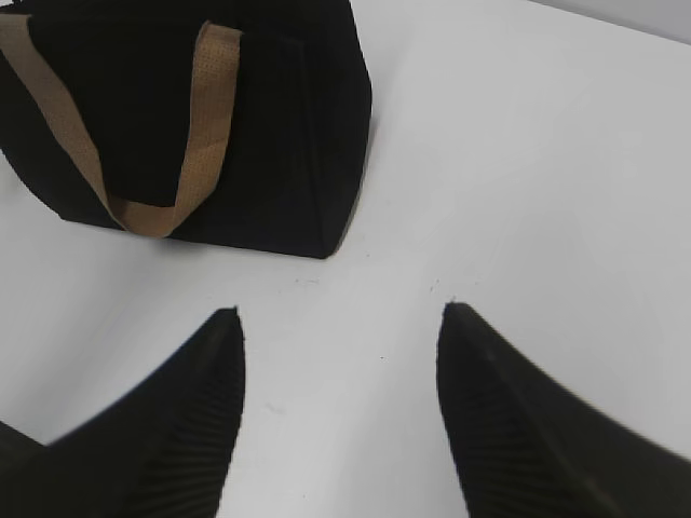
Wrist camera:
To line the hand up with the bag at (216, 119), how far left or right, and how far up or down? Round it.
Shift 7 cm left and 0 cm up.
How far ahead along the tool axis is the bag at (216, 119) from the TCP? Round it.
Something like 24 cm.
